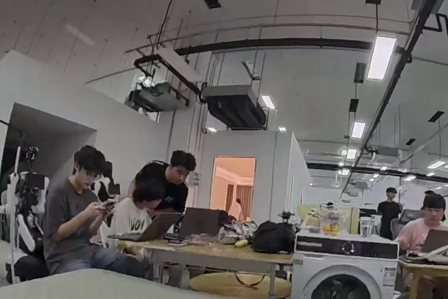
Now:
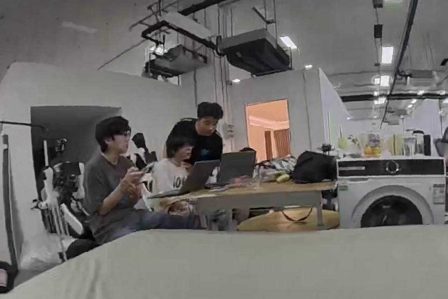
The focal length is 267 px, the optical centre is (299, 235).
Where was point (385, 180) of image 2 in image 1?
[339, 259]
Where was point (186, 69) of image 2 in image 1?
[167, 108]
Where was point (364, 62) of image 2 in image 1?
[335, 132]
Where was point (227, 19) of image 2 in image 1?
[217, 68]
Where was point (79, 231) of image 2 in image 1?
[30, 247]
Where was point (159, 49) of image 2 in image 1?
[147, 81]
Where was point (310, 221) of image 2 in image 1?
[262, 288]
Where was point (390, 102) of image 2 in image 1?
[353, 174]
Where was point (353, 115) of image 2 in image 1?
[316, 182]
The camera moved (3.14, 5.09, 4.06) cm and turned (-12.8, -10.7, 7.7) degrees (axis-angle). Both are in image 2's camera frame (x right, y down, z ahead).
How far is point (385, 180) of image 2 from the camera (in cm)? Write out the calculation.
In image 1: (339, 259)
Lens distortion: small
Corrected for the turn = (339, 259) rotated by (12.8, 10.7, -7.7) degrees = (392, 189)
Parallax in y = 189 − 180 = 9 px, too small to triangulate
Estimated depth ≈ 131.9 cm
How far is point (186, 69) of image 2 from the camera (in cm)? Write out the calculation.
In image 1: (167, 108)
Lens distortion: too large to triangulate
Estimated depth ≈ 512.7 cm
